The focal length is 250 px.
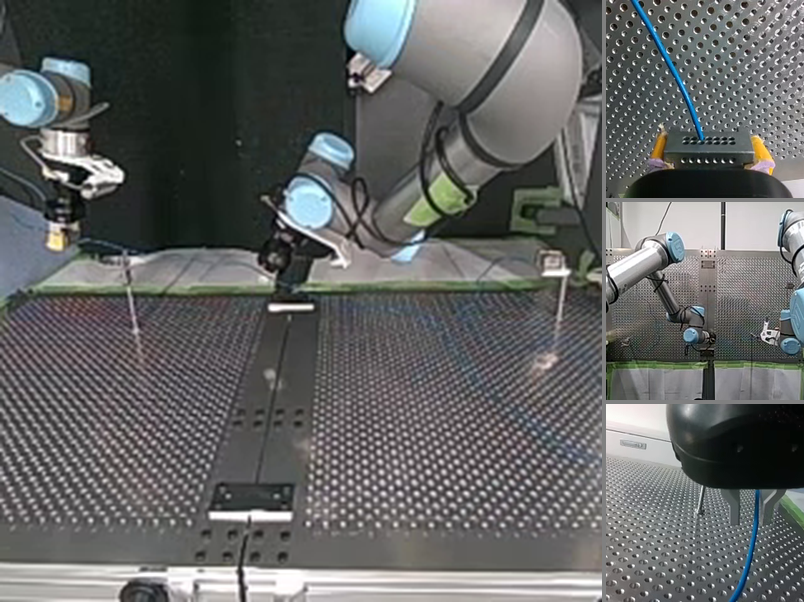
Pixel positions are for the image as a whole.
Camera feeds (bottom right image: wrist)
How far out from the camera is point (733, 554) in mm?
317

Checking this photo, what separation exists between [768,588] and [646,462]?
1.986 feet

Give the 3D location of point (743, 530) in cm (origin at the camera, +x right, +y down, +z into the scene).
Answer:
(6.1, 4.4, 39.5)

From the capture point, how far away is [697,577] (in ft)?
0.837

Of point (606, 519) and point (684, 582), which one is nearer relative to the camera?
point (684, 582)

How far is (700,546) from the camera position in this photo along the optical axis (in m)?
0.320

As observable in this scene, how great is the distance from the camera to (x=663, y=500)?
469mm

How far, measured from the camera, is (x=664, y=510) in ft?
1.392

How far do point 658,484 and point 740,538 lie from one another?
0.272m

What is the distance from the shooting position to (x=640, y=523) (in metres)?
0.362

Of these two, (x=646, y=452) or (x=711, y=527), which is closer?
(x=711, y=527)

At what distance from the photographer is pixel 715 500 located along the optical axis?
0.529m

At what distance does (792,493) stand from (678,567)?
1.949ft

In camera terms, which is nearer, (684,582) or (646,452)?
(684,582)

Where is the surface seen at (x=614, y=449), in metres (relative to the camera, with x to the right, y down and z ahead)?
(-0.420, -0.253, 1.238)

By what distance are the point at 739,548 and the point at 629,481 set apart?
1.026ft

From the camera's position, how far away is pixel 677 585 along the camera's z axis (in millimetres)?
237

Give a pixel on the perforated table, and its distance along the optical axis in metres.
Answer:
[614, 540], 0.305 metres

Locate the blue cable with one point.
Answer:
(750, 548)
